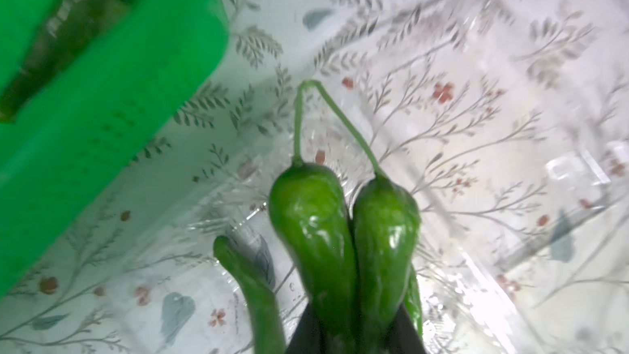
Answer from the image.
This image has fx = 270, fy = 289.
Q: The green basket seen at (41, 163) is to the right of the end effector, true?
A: no
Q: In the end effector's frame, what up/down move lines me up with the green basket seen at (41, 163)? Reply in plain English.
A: The up/down offset of the green basket seen at (41, 163) from the tool axis, in the tool frame, is 0.046 m up.
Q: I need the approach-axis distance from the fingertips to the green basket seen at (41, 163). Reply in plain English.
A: For the fingertips to be even with the green basket seen at (41, 163), the arm must advance 0.012 m.
